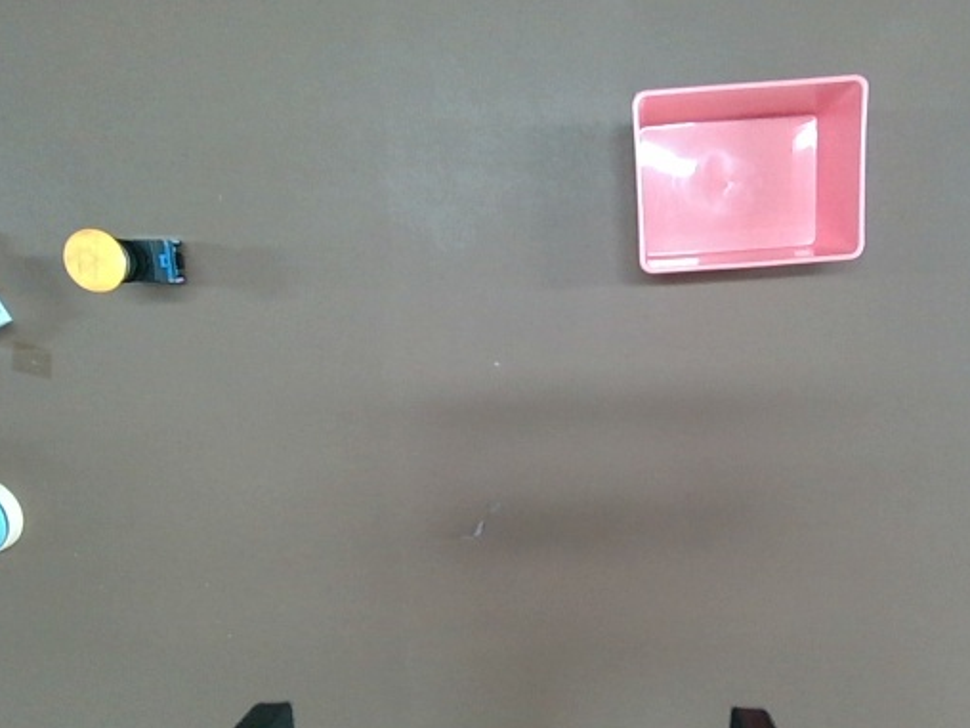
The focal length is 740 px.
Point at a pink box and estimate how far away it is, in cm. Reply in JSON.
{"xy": [751, 171], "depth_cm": 52.6}
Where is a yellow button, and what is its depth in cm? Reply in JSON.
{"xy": [92, 258], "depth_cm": 46.4}
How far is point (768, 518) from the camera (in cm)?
59.2
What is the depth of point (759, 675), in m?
0.627
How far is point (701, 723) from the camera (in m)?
0.637
